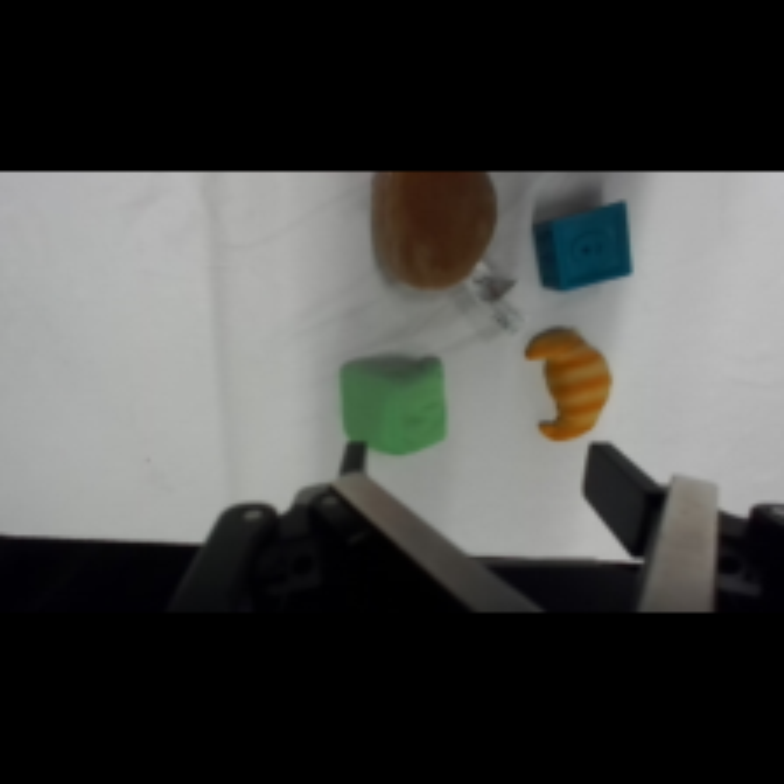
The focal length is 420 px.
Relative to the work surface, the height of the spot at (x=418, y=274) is 0.074 metres.
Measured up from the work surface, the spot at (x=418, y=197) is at 0.084 metres.
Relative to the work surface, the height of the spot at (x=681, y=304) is 0.000 metres.
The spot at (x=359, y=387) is 0.023 metres above the work surface.
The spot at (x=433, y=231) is 0.083 metres above the work surface.
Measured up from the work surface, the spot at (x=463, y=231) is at 0.081 metres.
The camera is 0.399 metres above the work surface.
